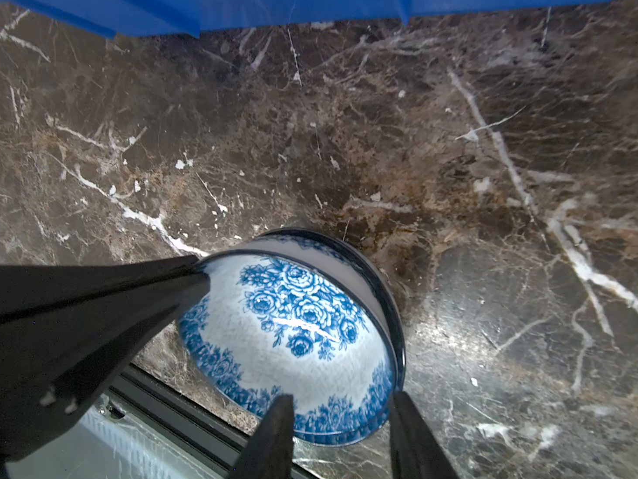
**Question:** For the point at (x=106, y=467) and the point at (x=196, y=195), how much farther from the camera is the first?
a: 14.7 cm b: 31.4 cm
**Answer:** a

**Question:** Guess how far the point at (x=224, y=332) is from the lens.
a: 9.6 cm b: 17.7 cm c: 32.6 cm d: 5.2 cm
**Answer:** b

**Question:** Find the depth of the point at (x=500, y=317).
a: 16.3 cm b: 2.4 cm c: 8.6 cm d: 4.6 cm
**Answer:** a

**Question:** How far is the point at (x=500, y=317) located from the point at (x=224, y=332)?
a: 16.2 cm b: 9.1 cm
**Answer:** a

**Question:** Camera distance of the point at (x=368, y=39)?
a: 39.9 cm b: 26.4 cm c: 17.4 cm
**Answer:** c

**Question:** Between the point at (x=226, y=56) and the point at (x=357, y=40), what's the distance?
a: 14.7 cm b: 10.4 cm c: 20.7 cm d: 29.3 cm
**Answer:** b

**Question:** Of the point at (x=226, y=56) and the point at (x=357, y=40), which is a longer way from the camera?
a: the point at (x=357, y=40) b: the point at (x=226, y=56)
**Answer:** b

